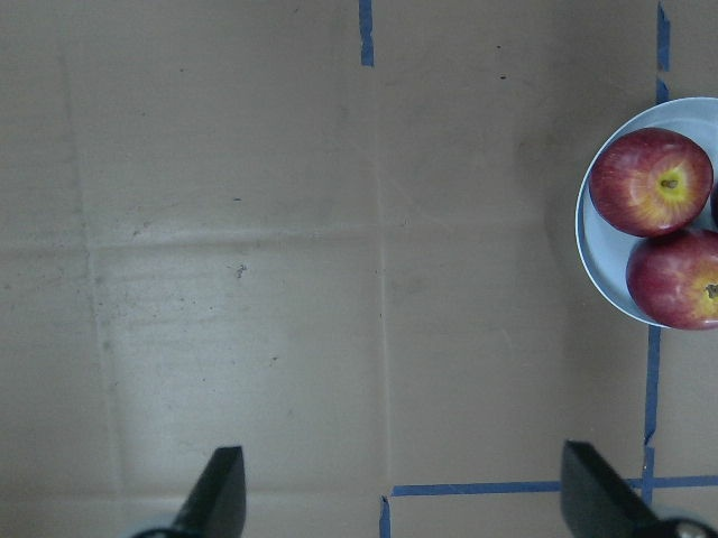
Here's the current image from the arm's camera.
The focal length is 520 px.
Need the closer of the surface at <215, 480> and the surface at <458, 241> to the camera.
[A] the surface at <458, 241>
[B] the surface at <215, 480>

B

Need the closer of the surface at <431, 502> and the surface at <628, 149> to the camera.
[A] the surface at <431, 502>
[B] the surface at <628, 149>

B

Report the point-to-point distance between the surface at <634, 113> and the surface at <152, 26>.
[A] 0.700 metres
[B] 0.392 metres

B

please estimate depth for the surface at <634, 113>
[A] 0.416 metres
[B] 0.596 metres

A

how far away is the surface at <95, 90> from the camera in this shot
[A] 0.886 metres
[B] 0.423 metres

B

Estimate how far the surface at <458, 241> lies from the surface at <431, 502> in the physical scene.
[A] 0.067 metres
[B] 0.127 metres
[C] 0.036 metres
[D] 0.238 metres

D

